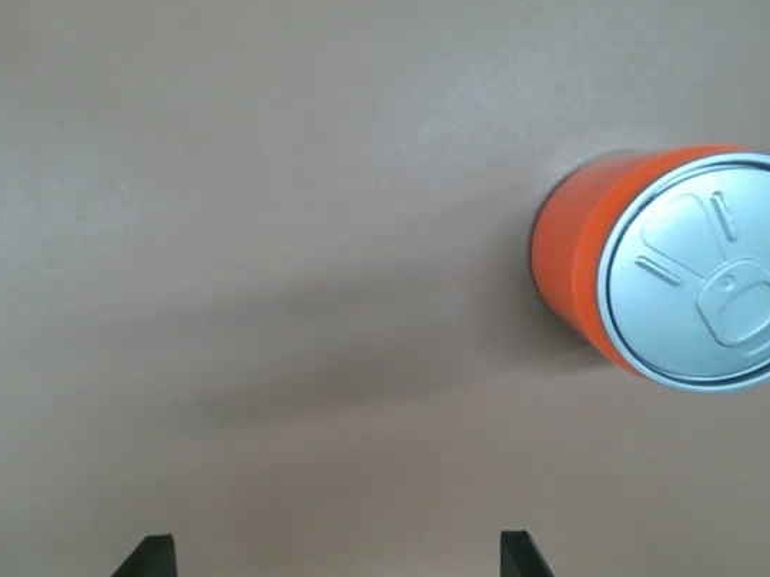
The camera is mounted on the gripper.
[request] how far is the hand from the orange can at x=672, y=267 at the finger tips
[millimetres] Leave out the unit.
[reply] 316
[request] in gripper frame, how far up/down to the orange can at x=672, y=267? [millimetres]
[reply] up 84
